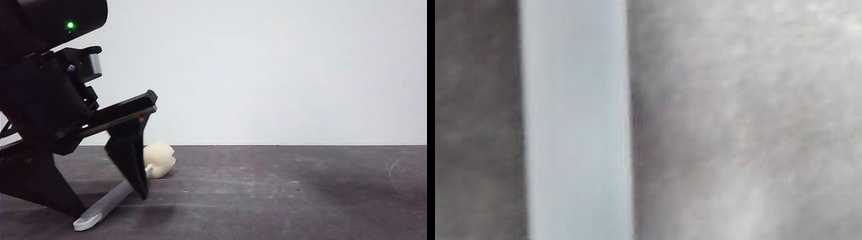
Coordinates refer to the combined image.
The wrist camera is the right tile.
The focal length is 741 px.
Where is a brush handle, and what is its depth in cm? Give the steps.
Location: (578, 191)
Opposite edges: (527, 195), (632, 191)
Apparent size = √((632 - 527)² + (195 - 191)²) = 105 px
Physical size ≈ 1.9 cm
Distance from the camera = focal length · physical size / apparent size = 741 · 1.9 / 105 = 13.4 cm
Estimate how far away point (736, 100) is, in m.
0.16
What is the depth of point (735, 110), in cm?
15.8
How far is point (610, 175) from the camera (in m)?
0.14
